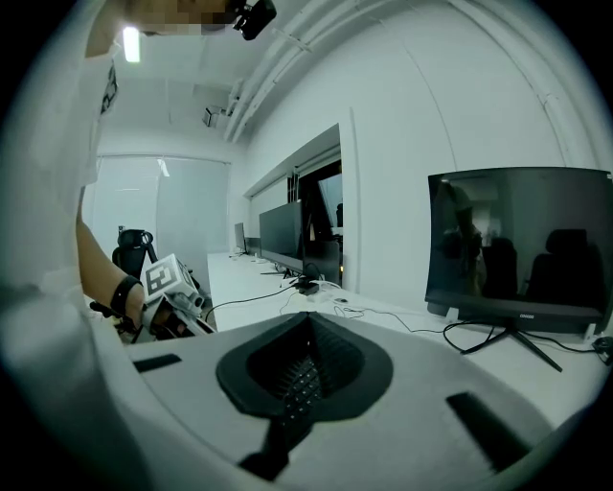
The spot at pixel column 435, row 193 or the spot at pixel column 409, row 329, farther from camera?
The spot at pixel column 409, row 329.
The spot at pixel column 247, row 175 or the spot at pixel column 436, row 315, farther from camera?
The spot at pixel column 247, row 175.
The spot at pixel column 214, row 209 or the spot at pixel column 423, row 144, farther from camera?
The spot at pixel column 214, row 209.
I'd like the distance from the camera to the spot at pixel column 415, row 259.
Approximately 0.550 meters.
